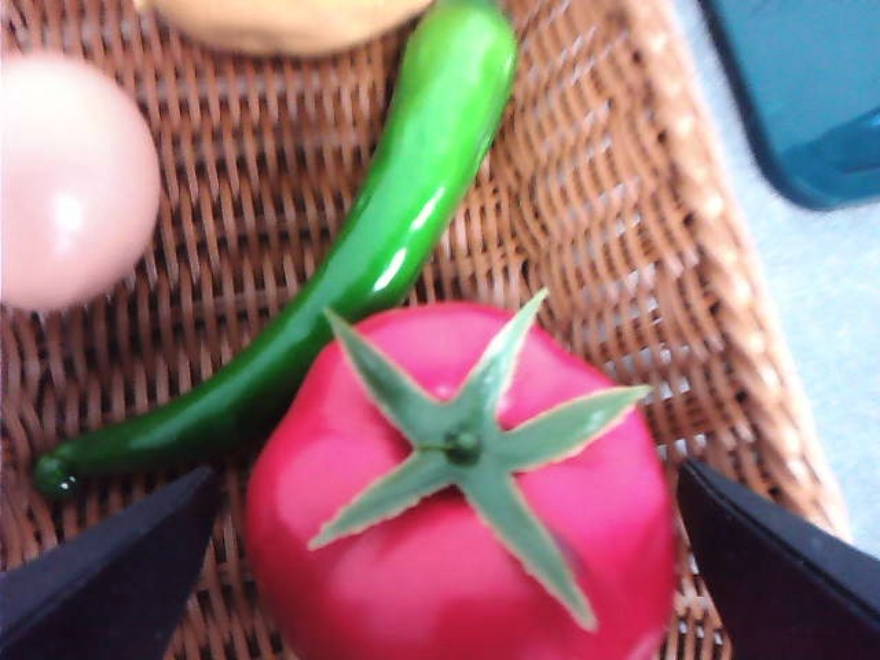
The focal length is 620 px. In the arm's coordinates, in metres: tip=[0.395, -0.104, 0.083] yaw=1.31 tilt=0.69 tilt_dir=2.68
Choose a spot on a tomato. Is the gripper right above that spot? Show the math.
Tomato: at (459, 514)
Spot straight below the gripper: (455, 480)
Offset right in the image ≈ -0.004 m
Offset up in the image ≈ -0.007 m
Image right, in the arm's axes = (cos(yaw), sin(yaw)) = (cos(1.31), sin(1.31)) = (0.258, 0.966)
Image up, in the arm's axes = (-sin(yaw), cos(yaw)) = (-0.966, 0.258)
Move = offset right × image right + offset up × image up = -0.004 × (0.258, 0.966) + (-0.007) × (-0.966, 0.258) = (0.006, -0.006) m
New position = tip + move = (0.395, -0.104) + (0.006, -0.006) = (0.401, -0.110) m
Length of the move = √(0.006² + (-0.006)²) = 0.008 m
Lined up (within 0.02 m)? 0.008 < 0.02, so yes
